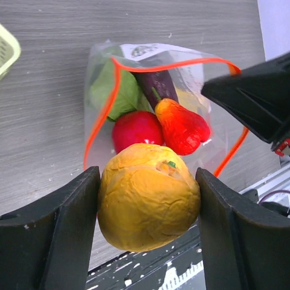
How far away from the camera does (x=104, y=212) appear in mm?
119

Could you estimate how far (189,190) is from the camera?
119mm

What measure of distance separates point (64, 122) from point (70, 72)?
0.084m

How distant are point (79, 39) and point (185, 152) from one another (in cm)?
27.1

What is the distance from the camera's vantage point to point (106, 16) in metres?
0.427

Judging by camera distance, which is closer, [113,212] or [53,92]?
[113,212]

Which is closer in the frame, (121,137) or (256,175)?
(121,137)

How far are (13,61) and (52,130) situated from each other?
0.410ft

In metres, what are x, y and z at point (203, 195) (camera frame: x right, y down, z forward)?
(0.030, 0.025, 0.119)

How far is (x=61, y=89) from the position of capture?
1.274 feet

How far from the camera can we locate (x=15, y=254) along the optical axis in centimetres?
5.8

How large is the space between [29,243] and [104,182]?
0.222ft

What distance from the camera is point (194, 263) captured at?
1.736ft

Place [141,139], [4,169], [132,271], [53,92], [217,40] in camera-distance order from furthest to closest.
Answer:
[217,40]
[132,271]
[53,92]
[4,169]
[141,139]

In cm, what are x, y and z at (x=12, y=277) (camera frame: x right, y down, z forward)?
(-3.4, 3.4, 6.1)

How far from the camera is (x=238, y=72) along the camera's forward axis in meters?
0.208

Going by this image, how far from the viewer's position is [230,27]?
1.948 ft

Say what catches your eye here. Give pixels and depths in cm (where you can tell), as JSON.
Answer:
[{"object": "round yellow-orange toy fruit", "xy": [148, 204], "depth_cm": 11.2}, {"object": "green leaf", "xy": [120, 94]}]
